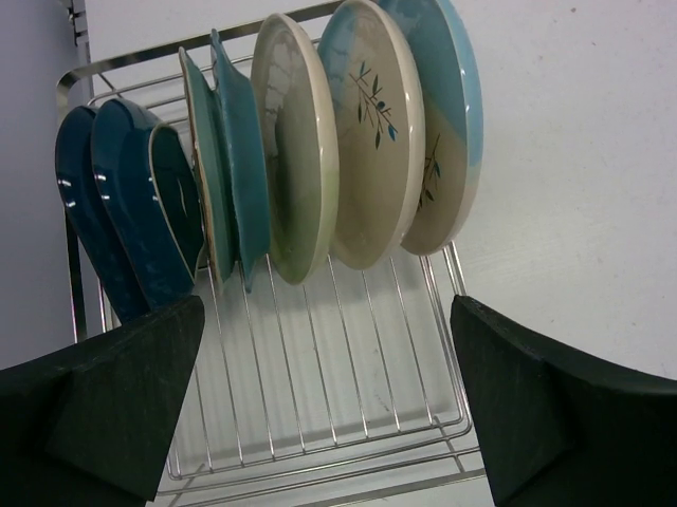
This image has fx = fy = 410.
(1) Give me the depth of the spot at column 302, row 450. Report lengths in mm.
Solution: 390mm
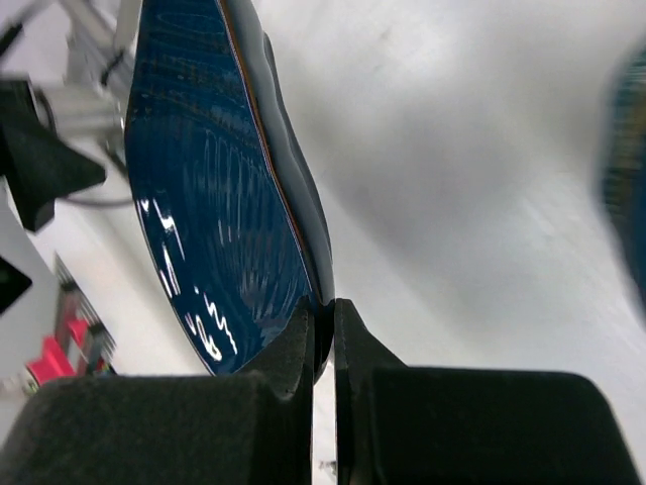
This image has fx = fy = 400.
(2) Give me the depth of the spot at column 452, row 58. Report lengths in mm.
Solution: 242mm
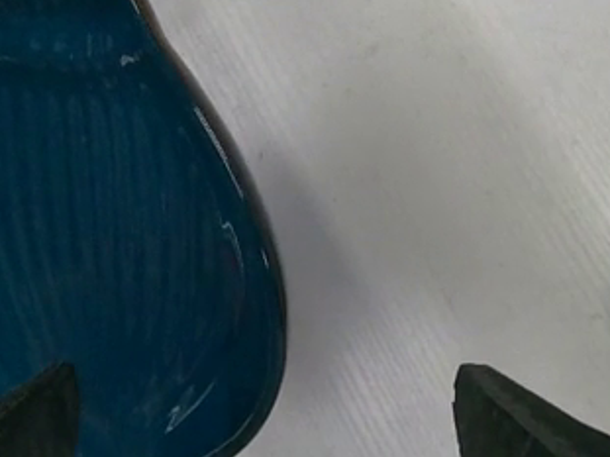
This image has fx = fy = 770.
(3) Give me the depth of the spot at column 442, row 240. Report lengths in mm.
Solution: 325mm
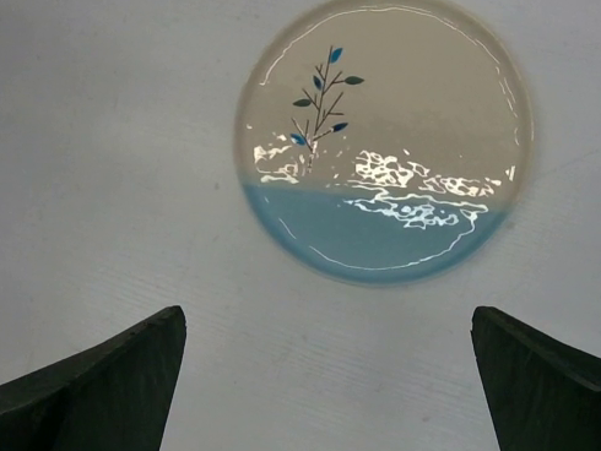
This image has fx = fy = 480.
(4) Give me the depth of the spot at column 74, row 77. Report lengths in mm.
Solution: 386mm
